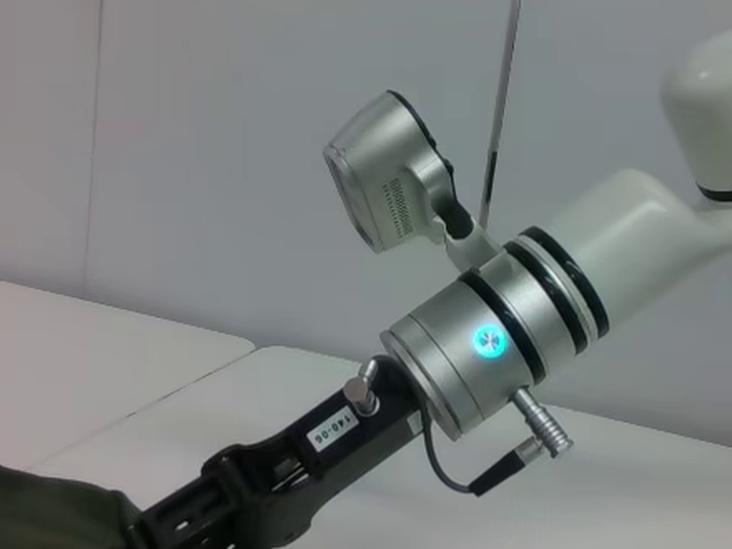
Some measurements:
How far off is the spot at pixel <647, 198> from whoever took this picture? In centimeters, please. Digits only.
48.0

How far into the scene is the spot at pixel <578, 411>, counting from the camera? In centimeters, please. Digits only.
83.2

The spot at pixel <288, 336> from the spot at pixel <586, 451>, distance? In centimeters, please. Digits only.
29.7

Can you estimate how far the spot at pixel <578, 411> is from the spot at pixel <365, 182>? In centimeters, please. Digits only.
40.6

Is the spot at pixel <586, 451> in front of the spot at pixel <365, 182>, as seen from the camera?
No.

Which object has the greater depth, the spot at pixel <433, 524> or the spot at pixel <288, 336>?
spot at pixel <288, 336>

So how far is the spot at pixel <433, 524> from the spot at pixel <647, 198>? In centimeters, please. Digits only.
23.7

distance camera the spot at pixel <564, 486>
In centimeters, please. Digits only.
67.3

